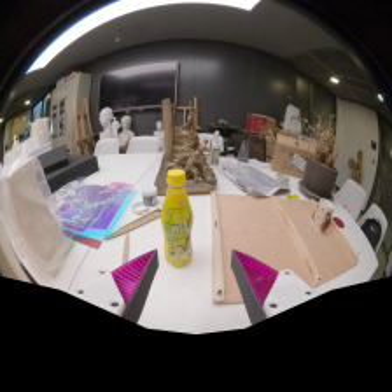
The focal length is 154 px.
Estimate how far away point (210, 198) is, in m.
0.598
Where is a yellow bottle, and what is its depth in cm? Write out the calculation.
Location: (176, 221)
Edges: (161, 217), (191, 217)
Apparent span = 191 - 161 = 30 px
Actual span ≈ 5.3 cm
Depth = focal length · actual span / apparent span = 154 · 5.3 / 30 = 27.2 cm
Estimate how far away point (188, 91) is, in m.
2.114
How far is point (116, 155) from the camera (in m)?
1.203
